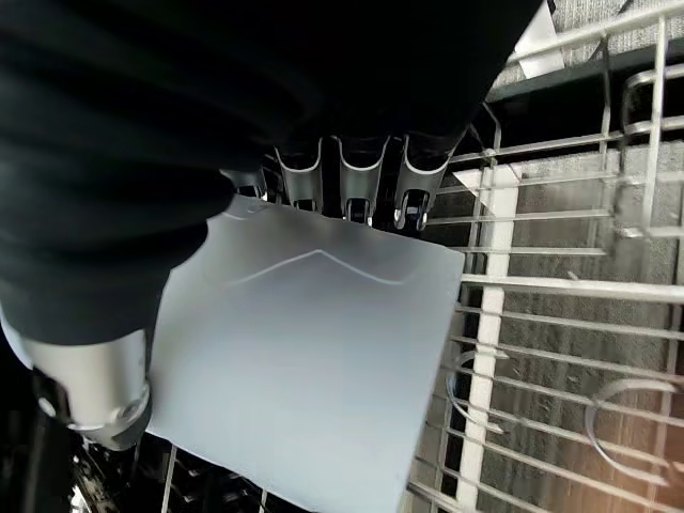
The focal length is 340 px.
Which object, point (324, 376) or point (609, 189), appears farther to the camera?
point (609, 189)

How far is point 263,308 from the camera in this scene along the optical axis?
0.110m

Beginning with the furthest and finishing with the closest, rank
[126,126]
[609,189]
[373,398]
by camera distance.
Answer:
[609,189], [373,398], [126,126]

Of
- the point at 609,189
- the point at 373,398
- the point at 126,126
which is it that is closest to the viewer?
the point at 126,126

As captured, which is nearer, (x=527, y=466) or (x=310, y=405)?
(x=310, y=405)

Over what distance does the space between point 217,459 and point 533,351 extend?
0.146 metres

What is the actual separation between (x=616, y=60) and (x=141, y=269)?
179 millimetres

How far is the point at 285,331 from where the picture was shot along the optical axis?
0.347ft

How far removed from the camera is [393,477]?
95mm

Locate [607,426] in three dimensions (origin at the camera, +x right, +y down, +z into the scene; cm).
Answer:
(11.6, 6.3, 13.8)

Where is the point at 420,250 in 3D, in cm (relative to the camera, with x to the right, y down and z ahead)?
(3.2, -0.8, 11.5)

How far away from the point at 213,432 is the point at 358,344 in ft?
0.166

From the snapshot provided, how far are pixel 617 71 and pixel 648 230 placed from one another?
66 millimetres

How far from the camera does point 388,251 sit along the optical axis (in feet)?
0.376

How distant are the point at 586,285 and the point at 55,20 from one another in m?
0.142

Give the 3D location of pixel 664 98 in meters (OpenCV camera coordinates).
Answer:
(0.126, -0.066, 0.123)

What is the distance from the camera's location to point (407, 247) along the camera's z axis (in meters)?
0.115

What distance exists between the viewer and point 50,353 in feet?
0.213

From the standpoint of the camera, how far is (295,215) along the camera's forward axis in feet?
0.402

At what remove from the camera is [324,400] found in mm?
101

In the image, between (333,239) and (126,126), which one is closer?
(126,126)

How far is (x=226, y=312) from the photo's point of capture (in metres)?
0.111

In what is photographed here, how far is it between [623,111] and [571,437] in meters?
0.138
